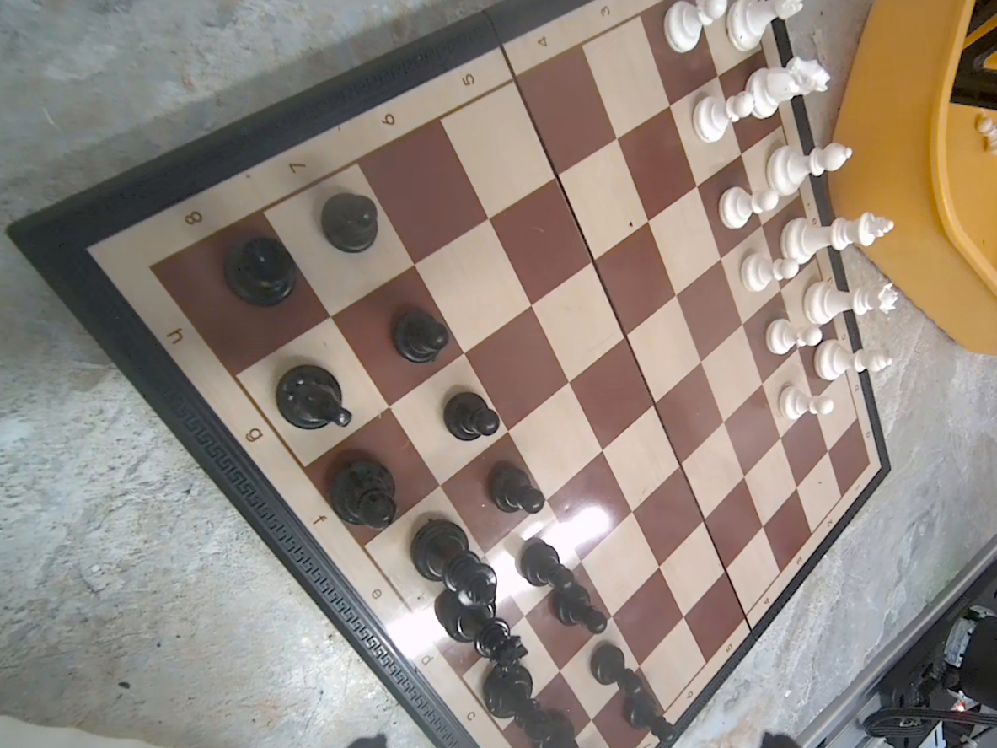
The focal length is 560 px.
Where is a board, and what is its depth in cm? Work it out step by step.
Location: (581, 296)
Opposite edges: (280, 557), (805, 119)
Size in the image = sqrt((805 - 280)^2 + (557 - 119)^2) = 684 px
Actual size: about 28.7 cm
Distance from the camera = focal length * actual size / size in the image = 560 * 28.7 / 684 = 23.5 cm
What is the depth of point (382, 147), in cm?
17.5
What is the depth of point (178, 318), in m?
0.15
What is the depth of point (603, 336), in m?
0.23
